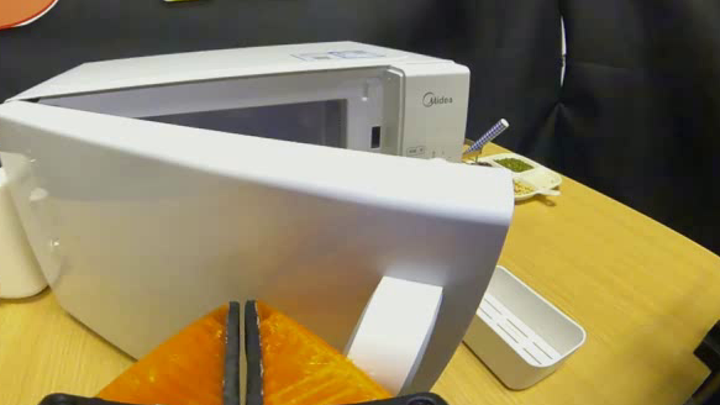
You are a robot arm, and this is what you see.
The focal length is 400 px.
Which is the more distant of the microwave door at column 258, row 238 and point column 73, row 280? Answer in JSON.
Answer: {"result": "point column 73, row 280"}
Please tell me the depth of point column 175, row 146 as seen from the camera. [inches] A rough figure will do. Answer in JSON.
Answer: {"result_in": 6}
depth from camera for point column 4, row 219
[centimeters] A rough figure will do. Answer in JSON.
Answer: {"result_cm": 28}
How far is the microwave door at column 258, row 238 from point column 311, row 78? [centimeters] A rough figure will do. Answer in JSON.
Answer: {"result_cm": 24}
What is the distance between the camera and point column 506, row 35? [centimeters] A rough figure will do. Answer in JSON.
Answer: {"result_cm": 93}
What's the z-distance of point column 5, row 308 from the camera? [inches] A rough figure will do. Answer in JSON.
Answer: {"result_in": 12}
